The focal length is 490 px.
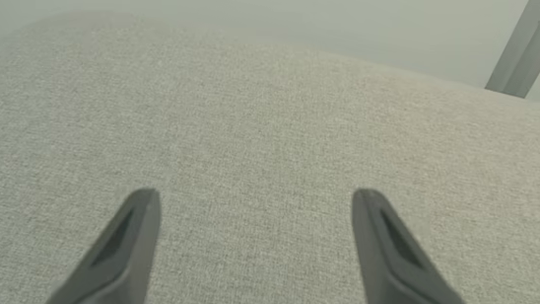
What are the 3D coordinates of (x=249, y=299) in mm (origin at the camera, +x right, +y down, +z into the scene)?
(-9, 70, 226)

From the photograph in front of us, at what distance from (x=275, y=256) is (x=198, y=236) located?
0.042 m

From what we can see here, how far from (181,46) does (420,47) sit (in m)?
0.487

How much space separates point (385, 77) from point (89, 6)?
1.847 ft

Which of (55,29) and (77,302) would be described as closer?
(77,302)

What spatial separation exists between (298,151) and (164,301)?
147 mm

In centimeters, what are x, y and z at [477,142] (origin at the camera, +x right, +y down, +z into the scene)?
(16.3, -0.7, 38.8)

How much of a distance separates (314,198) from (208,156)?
7.2cm

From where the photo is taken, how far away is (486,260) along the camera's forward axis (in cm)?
27.6

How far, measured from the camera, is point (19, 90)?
0.340 m

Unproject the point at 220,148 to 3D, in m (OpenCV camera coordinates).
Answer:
(-0.032, -0.002, 0.314)

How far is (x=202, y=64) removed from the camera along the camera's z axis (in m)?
0.417

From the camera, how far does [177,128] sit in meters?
0.325

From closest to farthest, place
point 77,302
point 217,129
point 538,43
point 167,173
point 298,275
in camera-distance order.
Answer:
point 77,302 < point 298,275 < point 167,173 < point 217,129 < point 538,43

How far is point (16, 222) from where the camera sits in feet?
0.770

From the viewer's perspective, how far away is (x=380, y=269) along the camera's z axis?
8.3 cm

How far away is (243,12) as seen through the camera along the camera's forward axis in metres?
0.797

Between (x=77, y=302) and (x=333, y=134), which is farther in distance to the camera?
(x=333, y=134)

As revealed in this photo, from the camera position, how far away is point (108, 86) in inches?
14.06

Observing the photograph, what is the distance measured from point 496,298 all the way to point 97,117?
265 mm

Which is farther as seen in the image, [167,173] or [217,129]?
[217,129]

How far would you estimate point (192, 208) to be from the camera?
26.3 centimetres

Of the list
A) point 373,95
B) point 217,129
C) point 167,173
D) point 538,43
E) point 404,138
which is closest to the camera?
point 167,173
